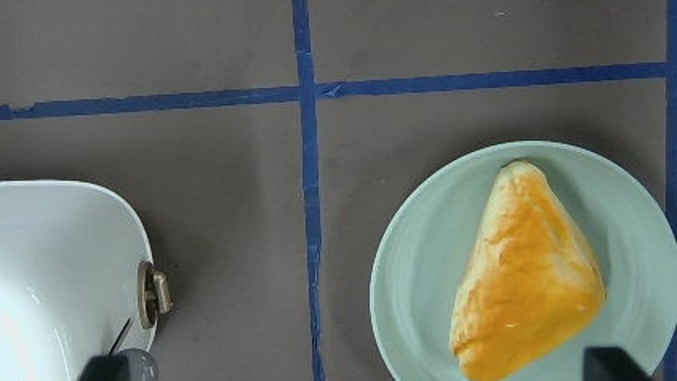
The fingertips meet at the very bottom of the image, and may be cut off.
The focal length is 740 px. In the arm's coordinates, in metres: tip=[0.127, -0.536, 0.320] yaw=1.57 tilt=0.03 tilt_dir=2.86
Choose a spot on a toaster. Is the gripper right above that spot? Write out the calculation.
Toaster: at (31, 274)
Where the gripper would land: (312, 153)
Error right in the image ≈ -0.134 m
Error up in the image ≈ -0.032 m
Image right, in the arm's axes = (cos(yaw), sin(yaw)) = (cos(1.57), sin(1.57)) = (0.001, 1.000)
Image up, in the arm's axes = (-sin(yaw), cos(yaw)) = (-1.000, 0.001)
Move = error right × image right + error up × image up = -0.134 × (0.001, 1.000) + (-0.032) × (-1.000, 0.001) = (0.032, -0.134) m
Goal = tip + move = (0.127, -0.536) + (0.032, -0.134) = (0.159, -0.670) m
Distance to move = √(0.032² + (-0.134)²) = 0.138 m
Lined up (within 0.02 m)? 0.138 ≥ 0.02, so no
